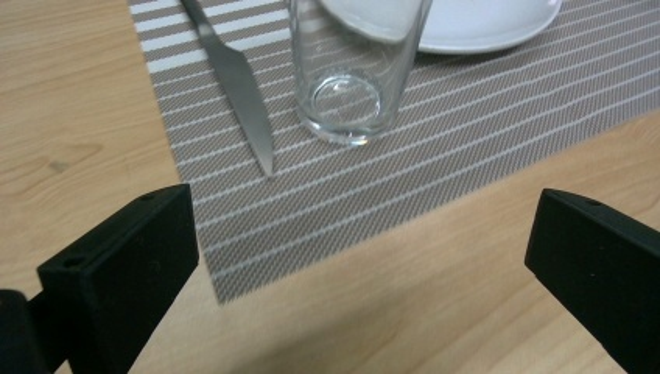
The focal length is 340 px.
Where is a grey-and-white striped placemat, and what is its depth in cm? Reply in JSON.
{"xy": [498, 108], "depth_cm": 20.4}
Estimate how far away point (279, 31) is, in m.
0.234
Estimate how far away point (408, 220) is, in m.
0.162
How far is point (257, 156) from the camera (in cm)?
17.6
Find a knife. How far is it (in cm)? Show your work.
Pixel: (232, 69)
Edge pixels: (224, 89), (252, 75)
Apparent span = √((252 - 224)² + (89 - 75)²) = 31 px
Real span ≈ 1.9 cm
Distance = focal length × real span / apparent span = 340 × 1.9 / 31 = 20.8 cm
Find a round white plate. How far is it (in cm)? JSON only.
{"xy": [473, 27], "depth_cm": 23.3}
